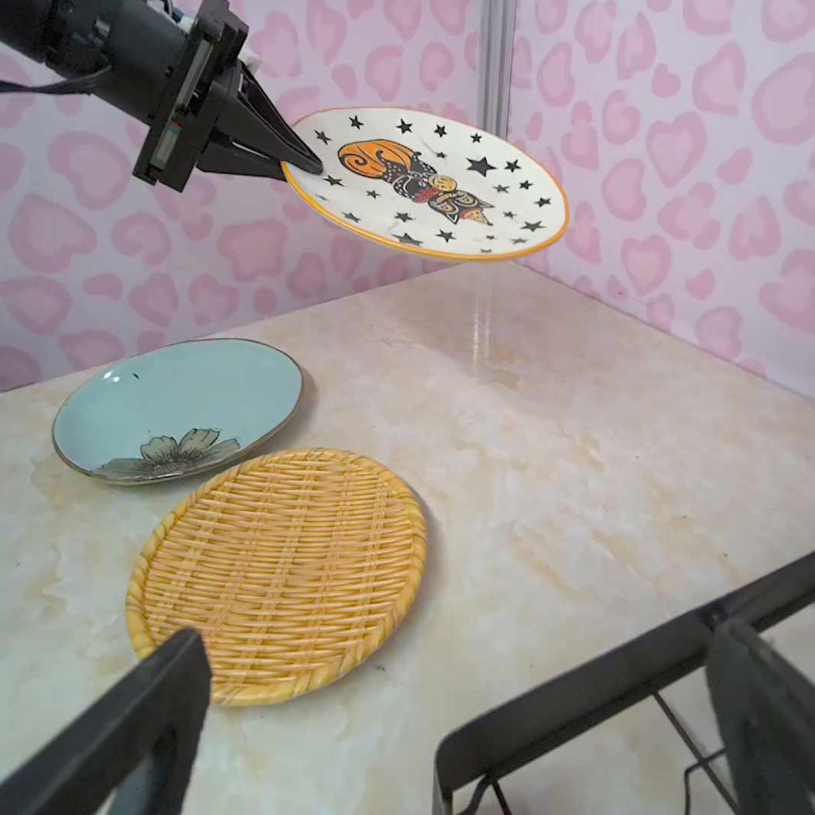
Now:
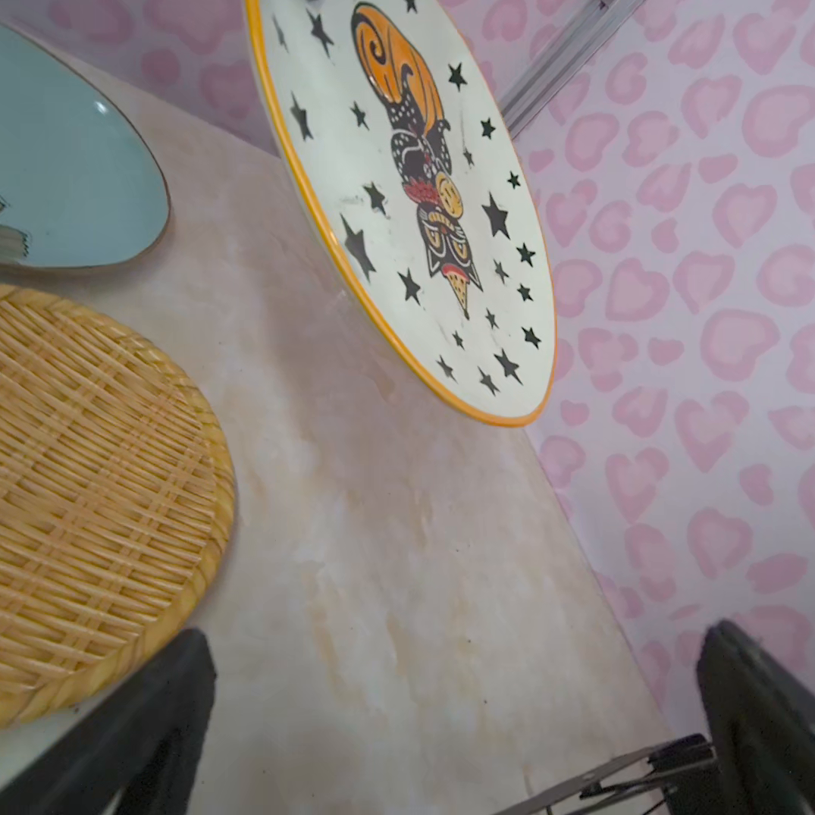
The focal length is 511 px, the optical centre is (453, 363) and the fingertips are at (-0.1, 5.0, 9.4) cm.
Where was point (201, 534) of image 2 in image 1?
[407, 536]
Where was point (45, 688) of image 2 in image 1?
[348, 652]
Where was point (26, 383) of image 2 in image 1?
[271, 510]
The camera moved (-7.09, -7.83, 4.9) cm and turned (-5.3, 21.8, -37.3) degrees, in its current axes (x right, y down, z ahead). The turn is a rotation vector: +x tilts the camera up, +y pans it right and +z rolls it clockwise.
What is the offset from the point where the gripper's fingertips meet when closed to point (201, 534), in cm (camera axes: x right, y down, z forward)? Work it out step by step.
Match in image 1: (407, 536)
Lens distortion: small
With the camera's turn undone = (407, 536) rotated by (5.3, -21.8, 37.3) degrees = (113, 372)
Shift in y = 372 - 534 = -162 px
Pixels from centre = 372 - 363 = 9 px
Depth = (focal length * move down - pixels from centre * move ahead) / shift = (511 * (-7.83) - 9 * 4.9) / (-162) = (-4001.13 - 44.1) / (-162) = -4045.23 / (-162) = 25.0 cm
Right of the camera ≈ -12.3 cm
Down from the camera ≈ 7.8 cm
From the fingertips = (right, down, depth) - fingertips = (-12.3, 7.8, 25.0) - (-0.1, 5.0, 9.4) = (-12.2, 2.8, 15.6) cm
Would the fingertips close on that exact spot? no
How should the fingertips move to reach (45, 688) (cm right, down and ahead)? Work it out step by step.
Match in image 1: (348, 652)
Lens distortion: small
With the camera's turn undone = (348, 652) rotated by (5.3, -21.8, 37.3) degrees = (-45, 443)
Shift in y = 443 - 688 = -245 px
Pixels from centre = 443 - 363 = 80 px
Depth = (focal length * move down - pixels from centre * move ahead) / shift = (511 * (-7.83) - 80 * 4.9) / (-245) = (-4001.13 - 392) / (-245) = -4393.13 / (-245) = 17.9 cm
Right of the camera ≈ -14.3 cm
Down from the camera ≈ 10.7 cm
From the fingertips = (right, down, depth) - fingertips = (-14.3, 10.7, 17.9) - (-0.1, 5.0, 9.4) = (-14.2, 5.7, 8.5) cm
Would the fingertips close on that exact spot? no
